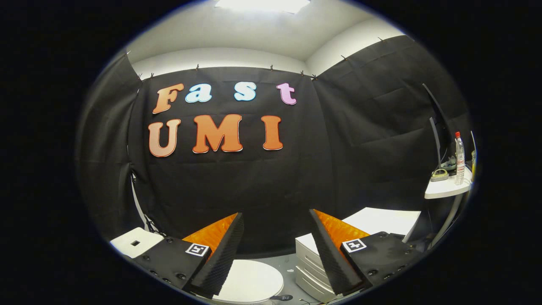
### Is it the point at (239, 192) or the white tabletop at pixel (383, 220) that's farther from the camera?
point at (239, 192)

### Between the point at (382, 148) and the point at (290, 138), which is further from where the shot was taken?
point at (290, 138)

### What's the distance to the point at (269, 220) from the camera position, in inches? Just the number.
44.1

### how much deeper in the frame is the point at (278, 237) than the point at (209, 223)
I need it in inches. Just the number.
6.1

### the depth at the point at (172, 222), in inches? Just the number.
35.1

